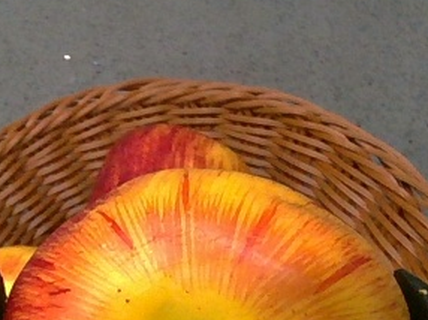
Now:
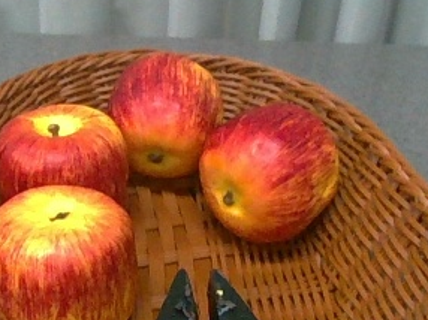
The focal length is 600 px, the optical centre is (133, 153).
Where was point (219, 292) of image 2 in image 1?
on the gripper
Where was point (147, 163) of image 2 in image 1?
hidden
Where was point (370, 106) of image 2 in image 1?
out of view
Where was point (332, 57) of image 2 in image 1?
out of view
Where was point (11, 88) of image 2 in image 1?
out of view
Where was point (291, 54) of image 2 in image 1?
out of view
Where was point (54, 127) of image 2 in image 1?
out of view
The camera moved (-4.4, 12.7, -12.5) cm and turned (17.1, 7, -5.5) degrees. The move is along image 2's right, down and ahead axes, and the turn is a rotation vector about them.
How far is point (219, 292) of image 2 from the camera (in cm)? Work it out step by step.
Match in image 1: it moves with the camera, so can't triangulate
Depth ≈ 9.3 cm
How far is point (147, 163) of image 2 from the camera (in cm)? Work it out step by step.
Match in image 1: hidden, so can't triangulate
Depth ≈ 35.5 cm
